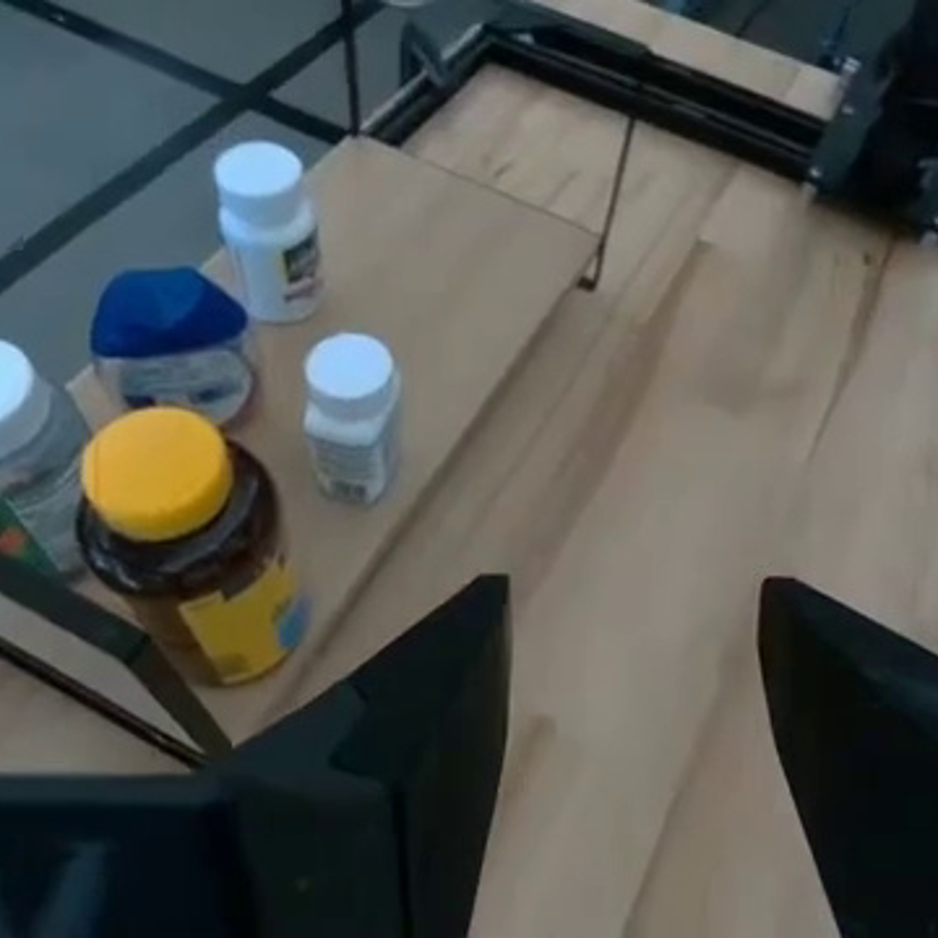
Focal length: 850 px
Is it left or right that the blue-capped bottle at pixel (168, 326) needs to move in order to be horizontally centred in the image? right
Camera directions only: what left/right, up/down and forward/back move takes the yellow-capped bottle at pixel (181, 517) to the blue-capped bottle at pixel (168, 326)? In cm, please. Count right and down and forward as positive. (-5.2, -8.2, 9.8)
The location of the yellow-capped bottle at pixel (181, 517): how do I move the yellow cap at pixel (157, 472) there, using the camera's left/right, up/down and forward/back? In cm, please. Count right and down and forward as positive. (0.9, 1.5, -0.1)
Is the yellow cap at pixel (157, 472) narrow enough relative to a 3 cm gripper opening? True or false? false
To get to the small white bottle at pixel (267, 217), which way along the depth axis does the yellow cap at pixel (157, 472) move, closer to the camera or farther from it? farther
